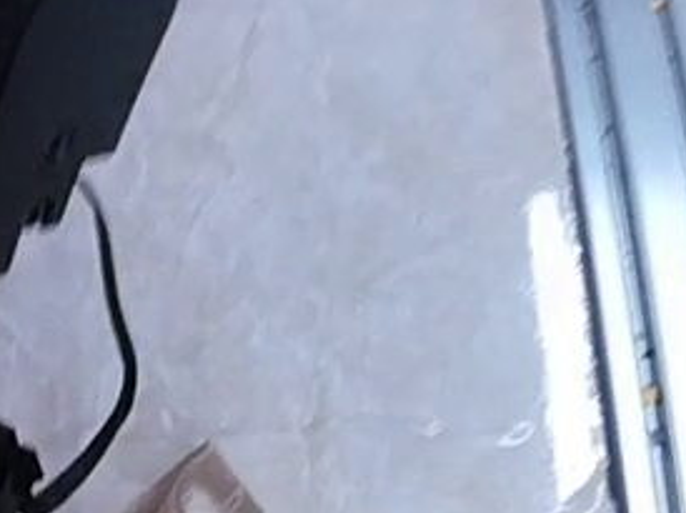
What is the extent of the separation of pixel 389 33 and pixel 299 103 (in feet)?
0.139

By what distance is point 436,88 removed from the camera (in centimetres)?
30.0

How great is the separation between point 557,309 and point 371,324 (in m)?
0.059

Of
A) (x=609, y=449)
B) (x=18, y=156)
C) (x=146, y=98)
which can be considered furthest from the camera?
(x=146, y=98)

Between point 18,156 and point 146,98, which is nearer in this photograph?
point 18,156

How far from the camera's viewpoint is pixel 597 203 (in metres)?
0.286

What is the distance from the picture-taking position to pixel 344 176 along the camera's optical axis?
28.8 centimetres

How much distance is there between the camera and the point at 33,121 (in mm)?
102

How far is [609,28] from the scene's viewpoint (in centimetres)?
31.0

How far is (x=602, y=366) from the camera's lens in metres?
0.267

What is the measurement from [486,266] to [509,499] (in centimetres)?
7.4

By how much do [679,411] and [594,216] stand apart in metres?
0.070

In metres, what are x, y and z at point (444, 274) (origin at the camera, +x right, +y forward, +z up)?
(0.032, 0.277, -0.006)

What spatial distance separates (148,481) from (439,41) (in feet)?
0.582

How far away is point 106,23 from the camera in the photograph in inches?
3.96

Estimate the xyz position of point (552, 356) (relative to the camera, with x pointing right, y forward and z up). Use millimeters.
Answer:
(64, 268, -31)

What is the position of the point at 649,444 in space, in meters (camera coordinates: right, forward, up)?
(0.094, 0.258, -0.059)

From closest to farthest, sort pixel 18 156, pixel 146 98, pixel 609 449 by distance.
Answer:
pixel 18 156, pixel 609 449, pixel 146 98

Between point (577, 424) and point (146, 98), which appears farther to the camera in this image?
point (146, 98)

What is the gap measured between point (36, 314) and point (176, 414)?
0.057m

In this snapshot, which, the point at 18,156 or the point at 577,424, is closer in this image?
the point at 18,156

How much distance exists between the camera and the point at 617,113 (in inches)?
11.72

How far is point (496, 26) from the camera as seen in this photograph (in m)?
0.309
